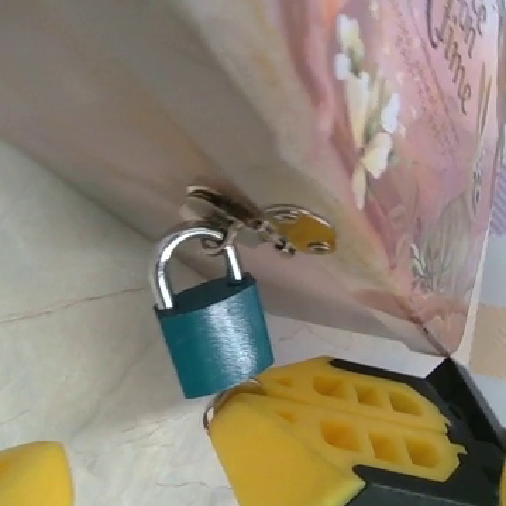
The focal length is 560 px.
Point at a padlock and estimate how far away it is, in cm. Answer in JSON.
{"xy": [213, 320], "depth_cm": 12.4}
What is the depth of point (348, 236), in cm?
12.1
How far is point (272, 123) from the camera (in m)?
0.09
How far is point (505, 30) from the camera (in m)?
0.20
